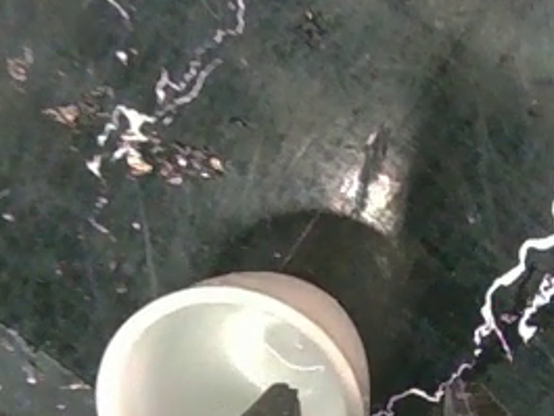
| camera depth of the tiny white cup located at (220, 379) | 166 mm |
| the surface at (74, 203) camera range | 192 mm |
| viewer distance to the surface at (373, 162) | 174 mm |
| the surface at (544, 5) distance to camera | 161 mm |
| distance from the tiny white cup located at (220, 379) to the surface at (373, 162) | 50 mm |
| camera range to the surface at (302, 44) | 174 mm |
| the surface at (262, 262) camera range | 184 mm |
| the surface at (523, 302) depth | 170 mm |
